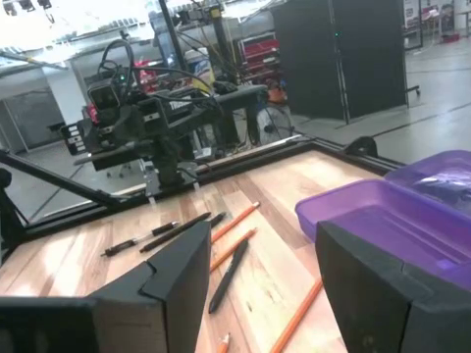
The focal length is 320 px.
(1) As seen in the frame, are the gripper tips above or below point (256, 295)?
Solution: In the frame, the gripper tips are above point (256, 295).
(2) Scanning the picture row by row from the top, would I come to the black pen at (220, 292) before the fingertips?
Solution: No.
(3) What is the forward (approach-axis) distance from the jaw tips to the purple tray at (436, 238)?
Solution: Roughly 224mm ahead of the tips.
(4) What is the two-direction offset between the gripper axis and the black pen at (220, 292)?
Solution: Move 27mm left and 201mm down.
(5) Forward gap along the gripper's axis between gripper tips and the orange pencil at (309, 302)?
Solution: Looks like 168mm.
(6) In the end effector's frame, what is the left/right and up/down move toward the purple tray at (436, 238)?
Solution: Slide 222mm right and 138mm down.
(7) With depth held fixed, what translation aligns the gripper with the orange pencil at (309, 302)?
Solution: You'd go 67mm right and 179mm down.
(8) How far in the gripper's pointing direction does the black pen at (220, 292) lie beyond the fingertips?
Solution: 209mm along the approach axis.
